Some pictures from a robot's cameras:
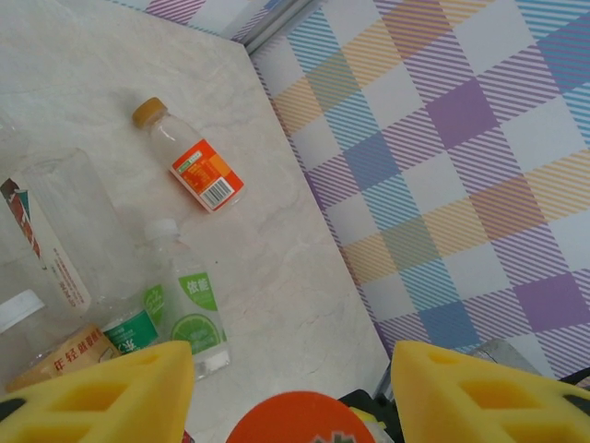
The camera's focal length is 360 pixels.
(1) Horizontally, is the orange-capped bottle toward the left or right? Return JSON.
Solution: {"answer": "left"}
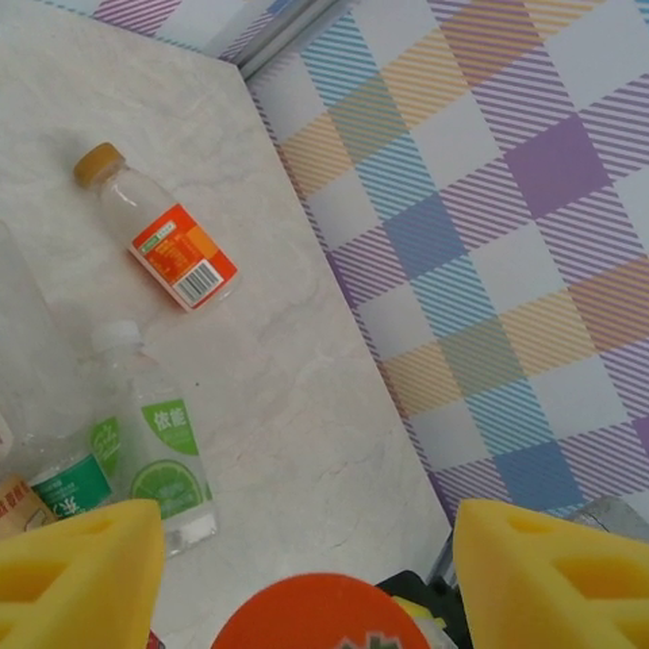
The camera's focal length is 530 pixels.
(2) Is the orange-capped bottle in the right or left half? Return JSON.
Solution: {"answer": "left"}
